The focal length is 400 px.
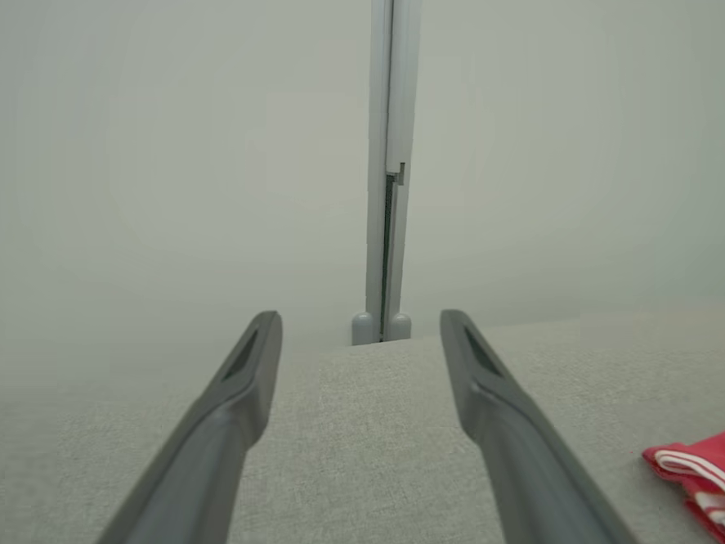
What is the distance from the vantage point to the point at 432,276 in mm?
723

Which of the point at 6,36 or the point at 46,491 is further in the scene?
the point at 6,36

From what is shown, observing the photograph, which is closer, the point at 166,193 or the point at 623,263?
the point at 166,193

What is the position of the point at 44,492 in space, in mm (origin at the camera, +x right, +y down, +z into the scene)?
(-192, 133, 232)

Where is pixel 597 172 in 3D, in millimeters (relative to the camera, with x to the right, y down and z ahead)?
(423, -180, 712)

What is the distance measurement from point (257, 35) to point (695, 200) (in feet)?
2.833

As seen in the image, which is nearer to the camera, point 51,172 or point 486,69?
point 51,172

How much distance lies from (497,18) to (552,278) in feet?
1.522

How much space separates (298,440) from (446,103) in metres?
0.536

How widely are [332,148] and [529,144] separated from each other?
328mm

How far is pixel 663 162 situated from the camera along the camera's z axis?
733 mm

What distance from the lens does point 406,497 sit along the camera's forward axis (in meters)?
0.223

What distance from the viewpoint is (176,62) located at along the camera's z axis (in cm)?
53.2

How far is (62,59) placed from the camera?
50.3cm

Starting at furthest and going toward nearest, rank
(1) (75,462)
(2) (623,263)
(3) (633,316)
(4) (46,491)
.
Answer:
(2) (623,263) > (3) (633,316) > (1) (75,462) > (4) (46,491)

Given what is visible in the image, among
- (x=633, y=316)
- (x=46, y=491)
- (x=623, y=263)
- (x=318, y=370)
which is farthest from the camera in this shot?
(x=623, y=263)

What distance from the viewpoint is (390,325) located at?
0.742 metres

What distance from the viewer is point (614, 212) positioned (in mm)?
751

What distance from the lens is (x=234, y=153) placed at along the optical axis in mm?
587

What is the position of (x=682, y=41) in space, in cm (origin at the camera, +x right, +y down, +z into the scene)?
(53.6, -38.7, 65.3)

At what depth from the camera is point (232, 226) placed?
2.045 feet

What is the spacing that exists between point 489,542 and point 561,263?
678 millimetres

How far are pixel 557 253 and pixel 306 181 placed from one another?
0.489 metres
